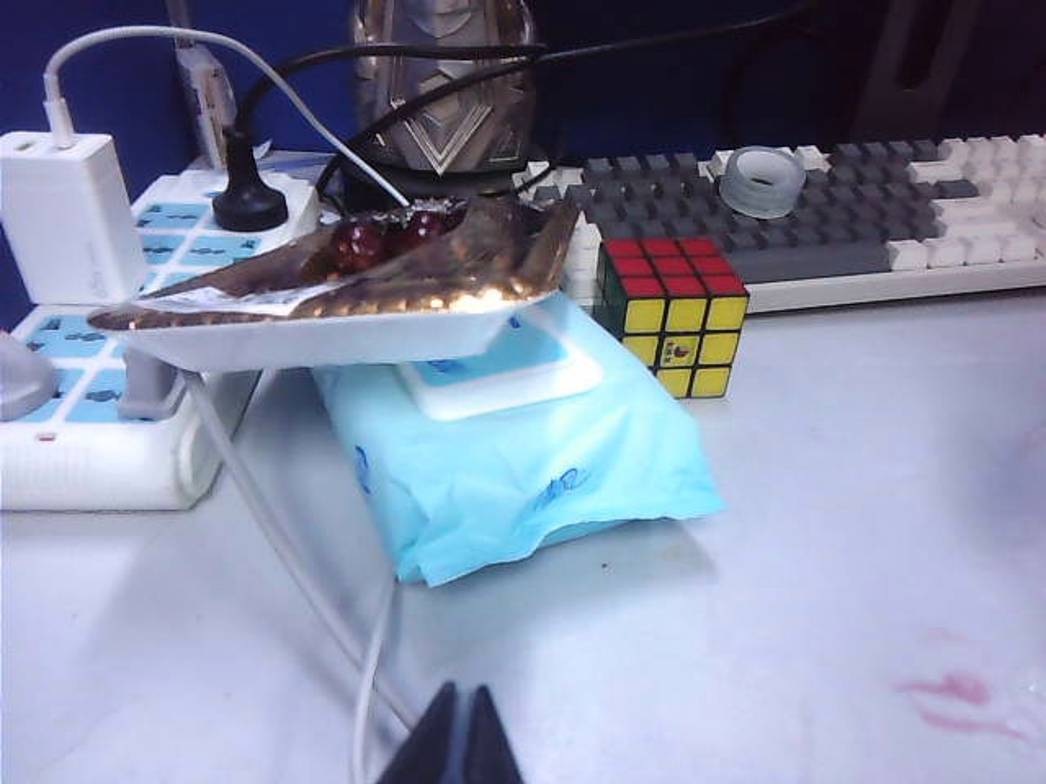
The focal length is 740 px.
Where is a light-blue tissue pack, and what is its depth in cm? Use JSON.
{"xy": [469, 494], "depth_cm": 24.1}
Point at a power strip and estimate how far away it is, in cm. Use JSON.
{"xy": [71, 456], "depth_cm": 27.0}
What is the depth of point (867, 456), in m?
0.320
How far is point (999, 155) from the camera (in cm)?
46.5
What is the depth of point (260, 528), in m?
0.275
